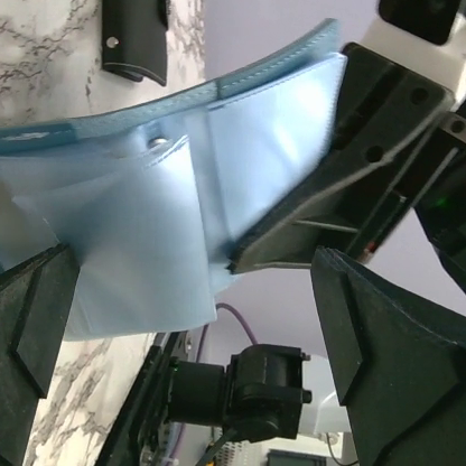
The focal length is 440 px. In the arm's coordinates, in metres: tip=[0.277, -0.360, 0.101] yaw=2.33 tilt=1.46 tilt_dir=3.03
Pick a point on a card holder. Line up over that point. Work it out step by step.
Card holder: at (132, 222)
Spot straight below the gripper: (164, 257)
Gap right in the image ≈ -0.009 m
Gap up in the image ≈ 0.014 m
Image right, in the arm's axes = (cos(yaw), sin(yaw)) = (cos(2.33), sin(2.33)) = (-0.688, 0.725)
Image up, in the arm's axes = (-sin(yaw), cos(yaw)) = (-0.725, -0.688)
Move = gap right × image right + gap up × image up = -0.009 × (-0.688, 0.725) + 0.014 × (-0.725, -0.688) = (-0.004, -0.016) m
Target = tip + move = (0.277, -0.360) + (-0.004, -0.016) = (0.273, -0.376) m
Distance to move = √((-0.004)² + (-0.016)²) = 0.016 m
Lined up before moving (within 0.02 m)? 0.016 < 0.02, so yes
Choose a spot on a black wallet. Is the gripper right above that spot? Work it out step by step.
Black wallet: at (134, 0)
Spot straight below the gripper: (164, 257)
Gap right in the image ≈ 0.142 m (measured in the arm's xy plane; from this camera angle, the point appears left of the landing spot)
Gap up in the image ≈ 0.122 m
Image right, in the arm's axes = (cos(yaw), sin(yaw)) = (cos(2.33), sin(2.33)) = (-0.688, 0.725)
Image up, in the arm's axes = (-sin(yaw), cos(yaw)) = (-0.725, -0.688)
Move = gap right × image right + gap up × image up = 0.142 × (-0.688, 0.725) + 0.122 × (-0.725, -0.688) = (-0.186, 0.019) m
Target = tip + move = (0.277, -0.360) + (-0.186, 0.019) = (0.091, -0.341) m
Distance to move = √((-0.186)² + 0.019²) = 0.187 m
Lined up (within 0.02 m)? 0.187 ≥ 0.02, so no
